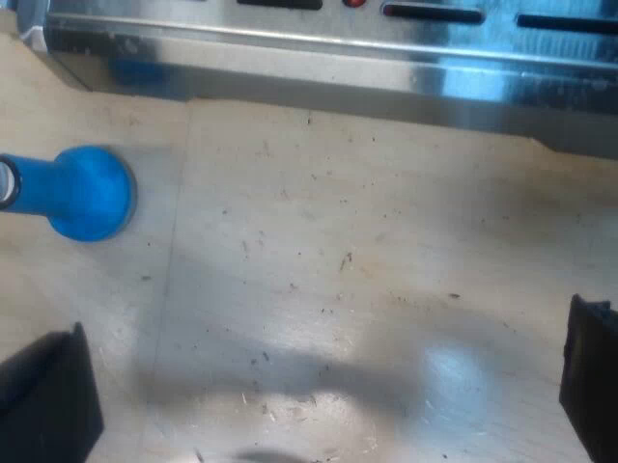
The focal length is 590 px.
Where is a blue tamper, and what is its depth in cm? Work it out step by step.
Position in the image: (87, 192)
Edge pixels: (69, 149), (69, 237)
Size in the image = 237 - 149 = 88 px
True size: about 4.6 cm
Distance from the camera = focal length * true size / size in the image = 590 * 4.6 / 88 = 30.8 cm
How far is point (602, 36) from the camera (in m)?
0.199
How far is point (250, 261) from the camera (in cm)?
29.5
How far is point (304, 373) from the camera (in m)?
0.286
